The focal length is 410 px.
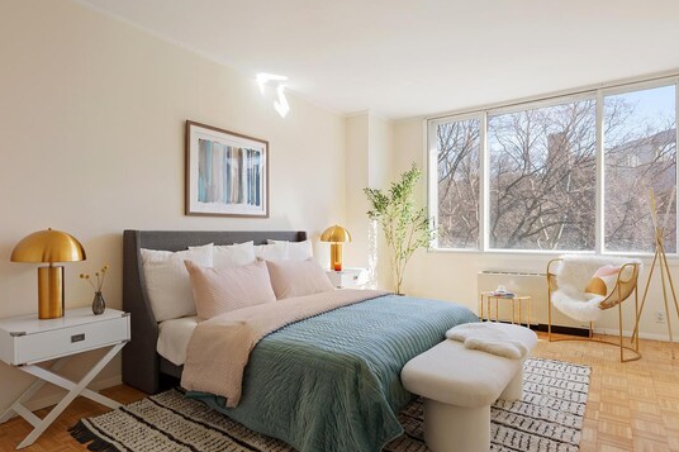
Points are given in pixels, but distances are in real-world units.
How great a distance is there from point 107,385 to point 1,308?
0.92 m

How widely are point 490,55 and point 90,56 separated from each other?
3.25m

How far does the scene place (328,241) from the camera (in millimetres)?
4650

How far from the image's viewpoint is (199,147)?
3523 mm

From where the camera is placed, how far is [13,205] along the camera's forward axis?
7.79 feet

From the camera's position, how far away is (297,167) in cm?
466

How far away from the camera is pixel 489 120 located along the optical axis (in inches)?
212

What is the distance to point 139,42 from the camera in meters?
3.10

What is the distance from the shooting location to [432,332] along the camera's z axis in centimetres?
258

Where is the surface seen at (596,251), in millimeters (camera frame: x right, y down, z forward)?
(2794, 282, 4663)

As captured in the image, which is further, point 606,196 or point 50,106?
point 606,196

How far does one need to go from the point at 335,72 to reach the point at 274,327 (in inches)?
108

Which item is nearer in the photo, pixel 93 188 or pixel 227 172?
pixel 93 188

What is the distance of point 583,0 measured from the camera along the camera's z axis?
2963mm

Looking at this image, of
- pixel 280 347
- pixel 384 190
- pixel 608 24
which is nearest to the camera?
pixel 280 347

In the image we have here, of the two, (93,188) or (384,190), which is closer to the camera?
(93,188)

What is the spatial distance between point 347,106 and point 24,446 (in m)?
4.49

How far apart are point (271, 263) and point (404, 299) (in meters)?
1.13

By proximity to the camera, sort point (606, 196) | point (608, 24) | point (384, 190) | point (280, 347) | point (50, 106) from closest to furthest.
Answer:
point (280, 347), point (50, 106), point (608, 24), point (606, 196), point (384, 190)

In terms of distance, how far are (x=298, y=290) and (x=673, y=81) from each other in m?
4.28

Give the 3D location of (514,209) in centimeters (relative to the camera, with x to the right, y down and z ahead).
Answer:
(214, -20, 519)

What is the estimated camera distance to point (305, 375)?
1980 mm

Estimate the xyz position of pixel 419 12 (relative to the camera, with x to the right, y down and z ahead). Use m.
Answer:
(0.57, -1.53, 3.02)
